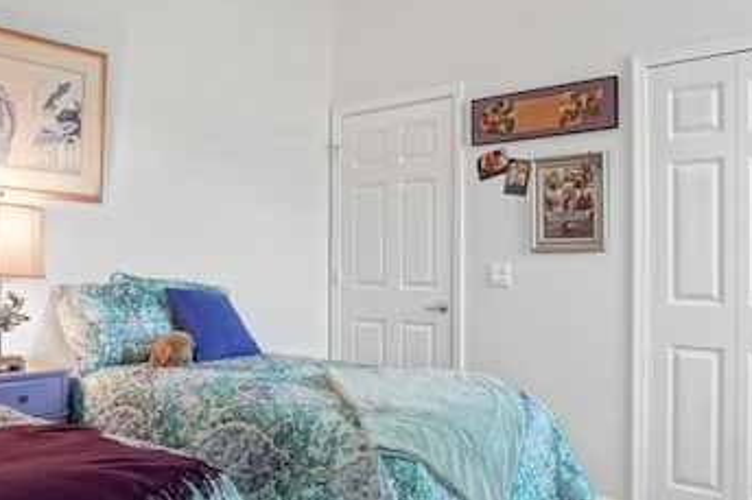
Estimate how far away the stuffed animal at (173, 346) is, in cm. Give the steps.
Edges: (150, 348), (194, 348)
Physical span ≈ 18.2 cm
Span in the image = 194 - 150 = 44 px
Focal length ≈ 770 px
Depth = focal length * physical span / span in the image = 770 * 18.2 / 44 = 318.5 cm
